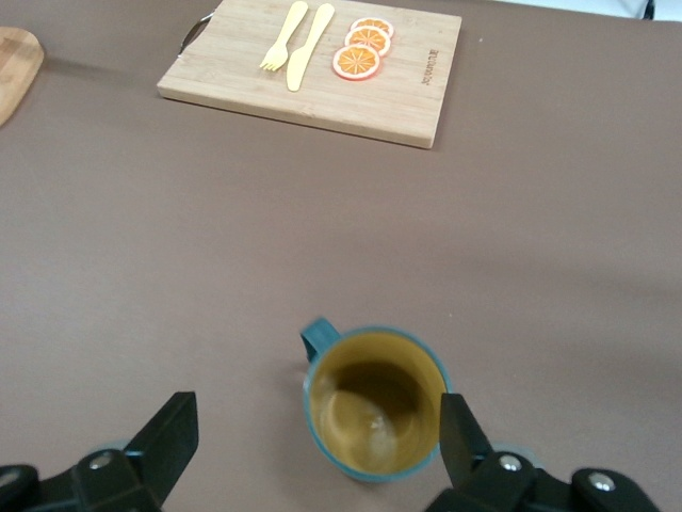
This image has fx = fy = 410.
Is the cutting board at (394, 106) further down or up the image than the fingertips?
up
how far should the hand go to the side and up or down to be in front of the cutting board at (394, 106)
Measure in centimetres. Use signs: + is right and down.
+6.6, -20.8
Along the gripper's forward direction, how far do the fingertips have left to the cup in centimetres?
11.7
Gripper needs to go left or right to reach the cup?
right
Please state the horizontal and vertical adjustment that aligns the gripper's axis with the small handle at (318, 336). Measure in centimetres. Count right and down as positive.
-0.6, -0.7
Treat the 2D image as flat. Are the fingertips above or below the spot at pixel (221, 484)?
above
